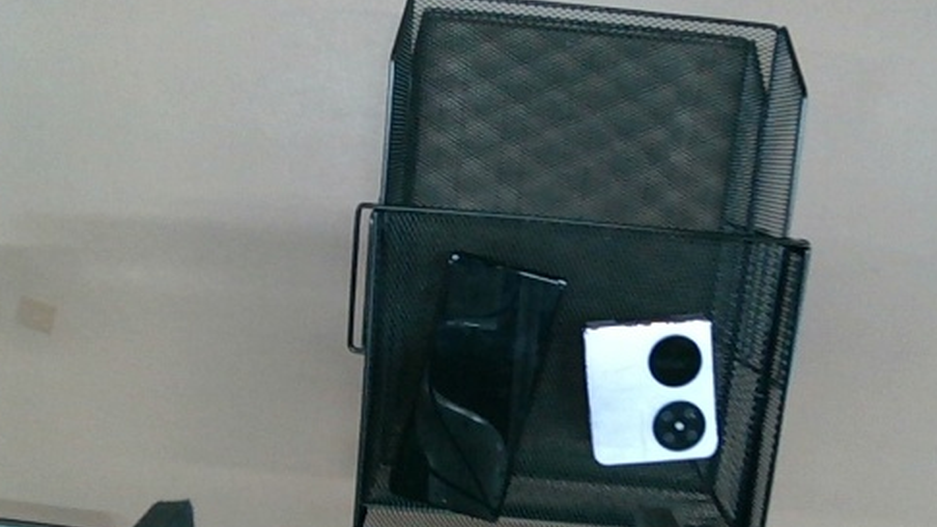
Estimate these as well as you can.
(1) Is the long black phone @ (474, 383)'s pixel column index in the image lower than the lavender phone @ (650, 392)'s?
Solution: yes
(2) Which side of centre would the lavender phone @ (650, 392) appear on in a copy of this photo wrongly mirrored left-to-right twice, left or right?
Solution: right
